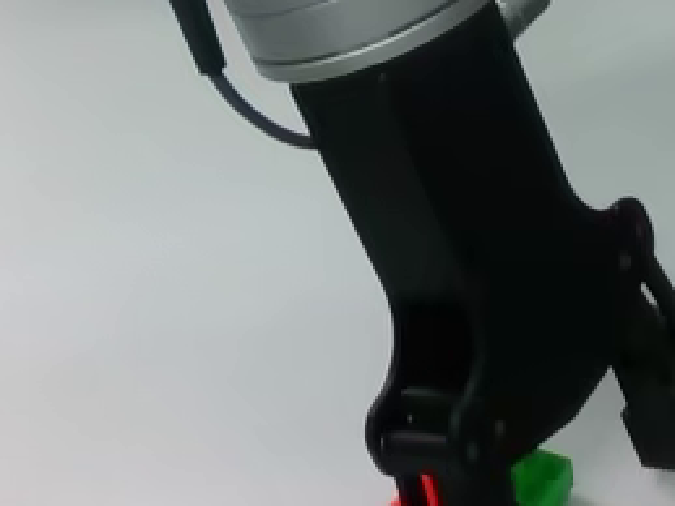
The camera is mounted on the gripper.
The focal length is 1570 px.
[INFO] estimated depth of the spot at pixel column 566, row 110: 51.7 cm
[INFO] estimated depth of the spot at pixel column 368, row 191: 29.0 cm
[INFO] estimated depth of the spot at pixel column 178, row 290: 49.6 cm
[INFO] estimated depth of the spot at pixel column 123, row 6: 62.6 cm
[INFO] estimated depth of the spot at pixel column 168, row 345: 47.9 cm
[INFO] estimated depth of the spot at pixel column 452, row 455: 29.7 cm
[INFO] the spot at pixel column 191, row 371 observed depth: 46.9 cm
